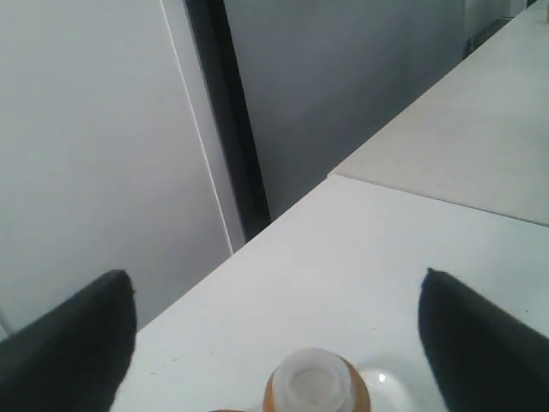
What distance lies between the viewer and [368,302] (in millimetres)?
482

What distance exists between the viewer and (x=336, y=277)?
0.523m

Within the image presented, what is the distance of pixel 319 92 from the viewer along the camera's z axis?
115.7cm

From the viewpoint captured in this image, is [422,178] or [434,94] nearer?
[422,178]

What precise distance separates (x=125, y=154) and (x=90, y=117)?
0.098 m

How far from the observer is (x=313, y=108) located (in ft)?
3.792

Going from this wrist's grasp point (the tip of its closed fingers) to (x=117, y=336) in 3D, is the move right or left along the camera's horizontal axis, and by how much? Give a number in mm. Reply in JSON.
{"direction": "left", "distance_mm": 40}

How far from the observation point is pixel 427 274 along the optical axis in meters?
0.503

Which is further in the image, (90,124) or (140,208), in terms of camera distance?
(140,208)

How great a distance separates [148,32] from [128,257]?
459 millimetres

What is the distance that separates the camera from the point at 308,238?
60.0cm

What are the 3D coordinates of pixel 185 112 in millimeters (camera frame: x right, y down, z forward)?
(-186, -160, 902)

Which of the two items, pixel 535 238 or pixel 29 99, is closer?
pixel 535 238

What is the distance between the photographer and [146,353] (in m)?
0.481

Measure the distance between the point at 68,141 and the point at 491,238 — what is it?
2.258 ft

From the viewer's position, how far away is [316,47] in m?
1.102

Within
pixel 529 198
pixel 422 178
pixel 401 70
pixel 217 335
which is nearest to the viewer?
pixel 217 335

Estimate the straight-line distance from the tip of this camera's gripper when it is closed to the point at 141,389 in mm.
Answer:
398

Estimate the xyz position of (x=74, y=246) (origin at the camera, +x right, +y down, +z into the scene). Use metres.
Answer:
(-0.378, 0.113, 0.810)

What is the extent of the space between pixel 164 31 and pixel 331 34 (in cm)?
49.5

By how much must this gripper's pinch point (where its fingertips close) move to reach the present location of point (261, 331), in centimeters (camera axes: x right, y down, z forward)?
(-1.5, 12.9, 35.3)

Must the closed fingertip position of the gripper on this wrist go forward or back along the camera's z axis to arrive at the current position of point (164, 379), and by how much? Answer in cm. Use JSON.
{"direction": "forward", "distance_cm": 32.9}

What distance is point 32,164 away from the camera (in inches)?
28.47

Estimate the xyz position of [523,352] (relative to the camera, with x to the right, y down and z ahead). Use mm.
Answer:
(45, 30, 77)

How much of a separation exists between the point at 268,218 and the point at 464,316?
1031mm

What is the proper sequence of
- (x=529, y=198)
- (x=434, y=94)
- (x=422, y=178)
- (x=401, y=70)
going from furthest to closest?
1. (x=401, y=70)
2. (x=434, y=94)
3. (x=422, y=178)
4. (x=529, y=198)

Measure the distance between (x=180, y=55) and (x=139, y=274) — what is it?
47.6 centimetres
